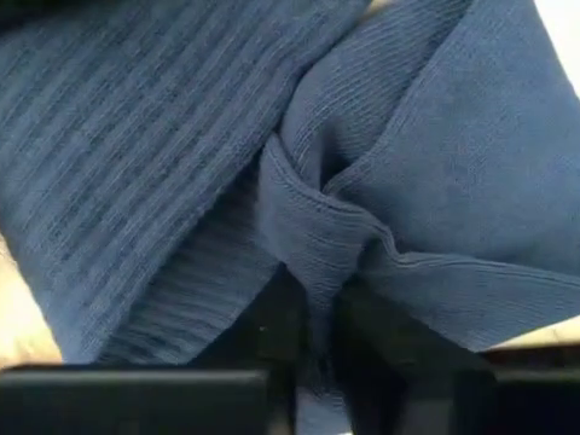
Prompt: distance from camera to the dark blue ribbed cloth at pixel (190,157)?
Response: approximately 0.087 m

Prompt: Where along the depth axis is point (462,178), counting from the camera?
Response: approximately 0.098 m

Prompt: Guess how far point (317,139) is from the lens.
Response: approximately 0.088 m

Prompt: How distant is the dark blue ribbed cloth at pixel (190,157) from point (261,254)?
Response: approximately 0.030 m

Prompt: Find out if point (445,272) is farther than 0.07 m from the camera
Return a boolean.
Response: true

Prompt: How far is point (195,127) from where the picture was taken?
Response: approximately 0.086 m

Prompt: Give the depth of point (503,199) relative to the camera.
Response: approximately 0.101 m

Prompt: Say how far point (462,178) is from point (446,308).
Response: approximately 0.037 m

